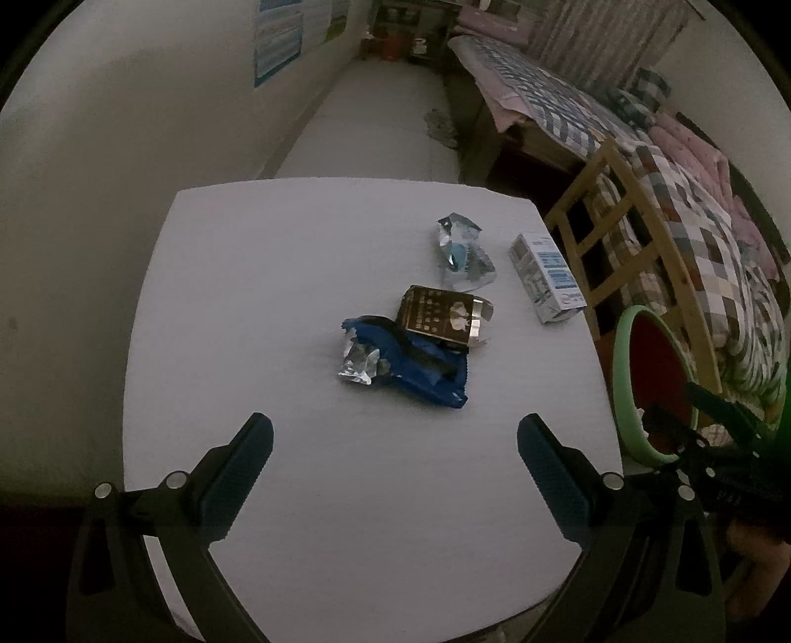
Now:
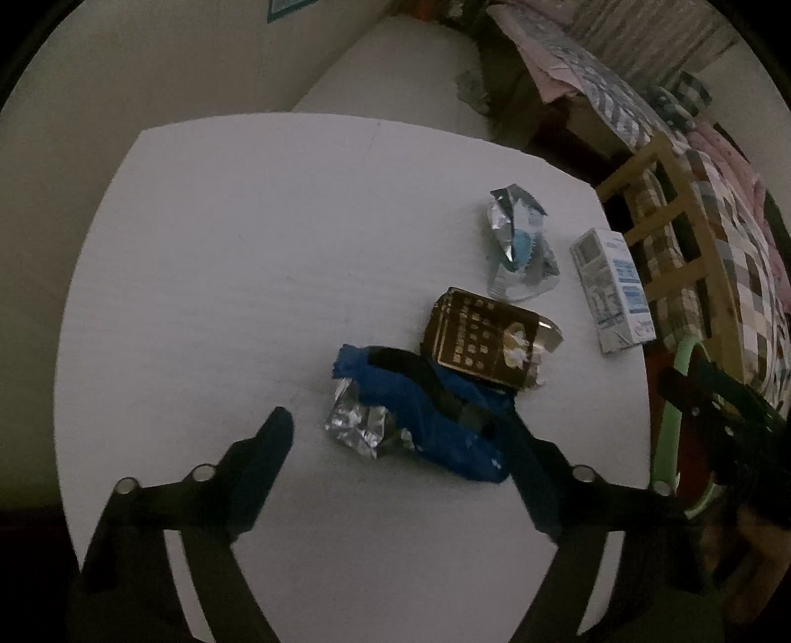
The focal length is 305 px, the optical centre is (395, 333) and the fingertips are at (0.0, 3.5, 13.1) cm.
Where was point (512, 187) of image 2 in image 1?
[453, 215]
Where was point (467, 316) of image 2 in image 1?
[424, 302]
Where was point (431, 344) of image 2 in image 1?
[401, 318]
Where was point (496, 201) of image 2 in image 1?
[442, 227]
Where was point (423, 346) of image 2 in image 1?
[397, 320]
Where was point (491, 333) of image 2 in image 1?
[440, 310]
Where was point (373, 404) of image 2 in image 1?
[368, 344]
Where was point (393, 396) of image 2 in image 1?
[379, 344]
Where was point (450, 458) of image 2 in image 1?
[422, 390]
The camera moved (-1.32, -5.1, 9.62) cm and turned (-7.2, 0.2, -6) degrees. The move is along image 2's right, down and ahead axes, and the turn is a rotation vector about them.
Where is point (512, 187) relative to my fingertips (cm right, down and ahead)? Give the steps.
Match in image 1: (453, 215)
Lens distortion: too large to triangulate
Estimated depth ≈ 20.6 cm
Right of the camera ≈ 9.2 cm
Down from the camera ≈ -11.4 cm
Offset = (right, down, depth) − fingertips = (9.2, -11.4, 20.6) − (0.0, 3.5, 13.1) = (9.2, -14.9, 7.5) cm
Between the fingers? no
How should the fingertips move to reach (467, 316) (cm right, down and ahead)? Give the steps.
Match in image 1: (424, 302)
Lens distortion: small
Without the rotation = (424, 302) rotated by (7.2, -0.2, 6) degrees = (429, 266)
Parallax in y = 266 − 316 = -50 px
Pixels from centre = 266 − 333 = -67 px
Depth = (focal length × move down − pixels from centre × move ahead) / parallax = (305 × (-5.1) − (-67) × 9.62) / (-50) = (-1555.5 − (-644.54)) / (-50) = -910.96 / (-50) = 18.2 cm
Right of the camera = (x − centre x) × depth / focal length = (467 − 395) × 18.2 / 305 = 4.3 cm
Down from the camera = (y − centre y) × depth / focal length = (316 − 333) × 18.2 / 305 = -1.0 cm
Offset = (right, down, depth) − fingertips = (4.3, -1.0, 18.2) − (0.0, 3.5, 13.1) = (4.3, -4.5, 5.1) cm
Between the fingers? no
